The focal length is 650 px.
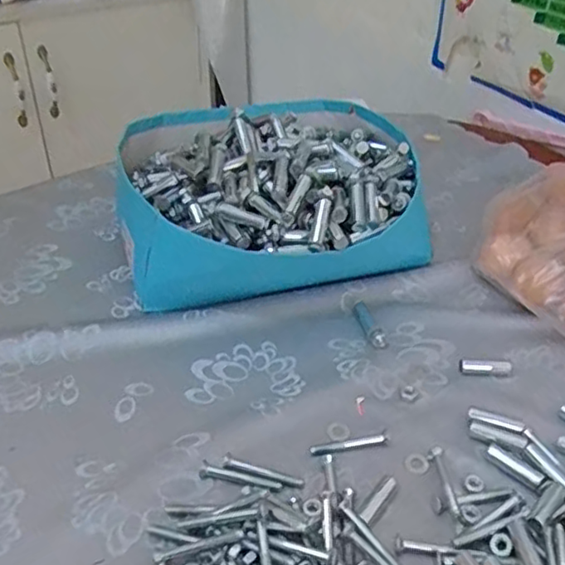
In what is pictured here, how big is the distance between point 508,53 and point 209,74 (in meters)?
0.74

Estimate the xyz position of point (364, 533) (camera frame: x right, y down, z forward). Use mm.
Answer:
(50, 153, 394)

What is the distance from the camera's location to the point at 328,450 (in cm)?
45.0

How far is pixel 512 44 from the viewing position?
837 mm

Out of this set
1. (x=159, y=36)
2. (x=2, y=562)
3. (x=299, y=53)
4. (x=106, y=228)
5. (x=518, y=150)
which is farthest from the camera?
(x=159, y=36)

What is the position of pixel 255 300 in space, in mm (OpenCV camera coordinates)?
(-24, 16, 576)

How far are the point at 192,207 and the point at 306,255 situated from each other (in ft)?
0.36

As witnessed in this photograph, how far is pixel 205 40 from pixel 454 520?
3.970ft

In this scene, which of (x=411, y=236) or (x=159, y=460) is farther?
(x=411, y=236)

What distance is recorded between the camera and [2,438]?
459 millimetres

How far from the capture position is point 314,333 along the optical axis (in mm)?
552

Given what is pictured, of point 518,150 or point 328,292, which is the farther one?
point 518,150

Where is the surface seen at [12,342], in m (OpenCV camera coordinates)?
(-0.221, 0.049, 0.532)

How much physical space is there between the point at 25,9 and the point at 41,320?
88.3cm

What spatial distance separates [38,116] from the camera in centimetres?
130.8

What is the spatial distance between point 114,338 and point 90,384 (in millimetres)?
53

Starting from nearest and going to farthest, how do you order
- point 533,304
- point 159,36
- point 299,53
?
point 533,304, point 299,53, point 159,36

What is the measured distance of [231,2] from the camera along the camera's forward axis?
1351 millimetres

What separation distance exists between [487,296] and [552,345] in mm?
75

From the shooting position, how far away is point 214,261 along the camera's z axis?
1.722ft

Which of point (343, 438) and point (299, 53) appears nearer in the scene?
point (343, 438)

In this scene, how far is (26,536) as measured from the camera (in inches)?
15.81

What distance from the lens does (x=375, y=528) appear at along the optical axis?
408 mm
